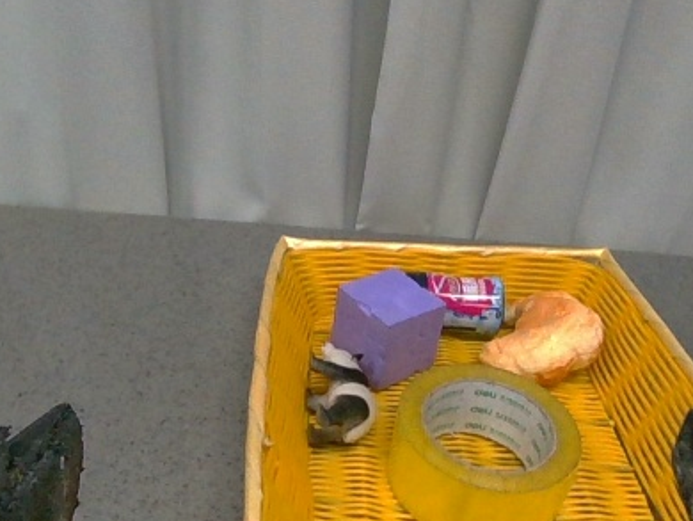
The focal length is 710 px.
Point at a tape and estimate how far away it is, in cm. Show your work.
Position in the image: (478, 505)
Edge pixels: (396, 429), (570, 485)
Apparent size = sqrt((570 - 396)**2 + (485 - 429)**2) = 183 px
True size ~ 10.3 cm
Depth = focal length * true size / apparent size = 710 * 10.3 / 183 = 40.0 cm
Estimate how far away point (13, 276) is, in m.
0.642
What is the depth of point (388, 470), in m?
0.457
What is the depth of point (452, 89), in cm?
67.1
